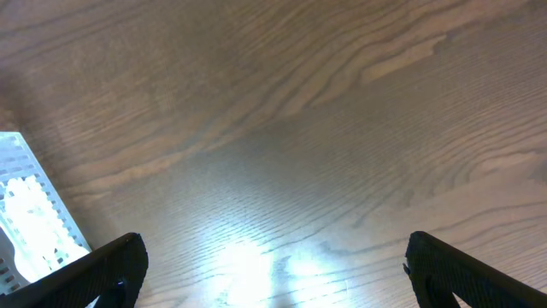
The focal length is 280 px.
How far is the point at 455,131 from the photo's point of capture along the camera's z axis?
36.6 cm

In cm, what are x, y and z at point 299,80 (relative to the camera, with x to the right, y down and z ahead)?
(3.7, -9.2, 35.7)

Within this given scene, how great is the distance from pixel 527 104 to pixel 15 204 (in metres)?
0.684

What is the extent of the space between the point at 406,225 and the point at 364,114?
6.59 inches

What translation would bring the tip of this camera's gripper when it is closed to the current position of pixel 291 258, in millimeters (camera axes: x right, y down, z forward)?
(30, 116, 299)

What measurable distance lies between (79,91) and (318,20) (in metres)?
0.322

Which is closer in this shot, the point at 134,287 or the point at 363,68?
the point at 134,287

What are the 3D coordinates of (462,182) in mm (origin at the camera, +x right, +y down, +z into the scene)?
(263, 41, 376)

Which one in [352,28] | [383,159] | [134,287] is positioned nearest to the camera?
[134,287]

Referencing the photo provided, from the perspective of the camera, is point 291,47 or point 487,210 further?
point 487,210

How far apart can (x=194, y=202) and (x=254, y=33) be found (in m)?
0.236

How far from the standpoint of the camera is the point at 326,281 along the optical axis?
0.399 metres

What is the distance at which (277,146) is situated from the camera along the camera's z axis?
370mm

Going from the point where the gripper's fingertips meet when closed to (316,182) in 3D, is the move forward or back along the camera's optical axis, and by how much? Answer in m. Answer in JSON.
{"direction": "forward", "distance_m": 0.282}

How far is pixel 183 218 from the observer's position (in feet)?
1.264

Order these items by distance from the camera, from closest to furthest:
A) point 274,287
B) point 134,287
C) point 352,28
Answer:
point 134,287, point 352,28, point 274,287

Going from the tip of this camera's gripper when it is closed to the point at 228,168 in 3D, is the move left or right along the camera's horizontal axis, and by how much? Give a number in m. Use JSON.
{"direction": "left", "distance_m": 0.057}

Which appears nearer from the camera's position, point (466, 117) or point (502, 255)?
point (466, 117)

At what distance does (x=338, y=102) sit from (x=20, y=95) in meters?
0.416

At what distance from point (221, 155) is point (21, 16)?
0.305 metres

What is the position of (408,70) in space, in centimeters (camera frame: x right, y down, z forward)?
(17.8, -10.6, 35.5)

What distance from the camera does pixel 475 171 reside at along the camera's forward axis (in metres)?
0.374

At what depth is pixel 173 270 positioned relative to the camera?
397 mm

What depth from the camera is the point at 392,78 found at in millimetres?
356

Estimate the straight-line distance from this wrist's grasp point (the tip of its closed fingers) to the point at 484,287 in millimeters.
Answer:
59

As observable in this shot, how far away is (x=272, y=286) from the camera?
1.312 feet

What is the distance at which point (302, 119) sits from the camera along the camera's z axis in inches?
14.35
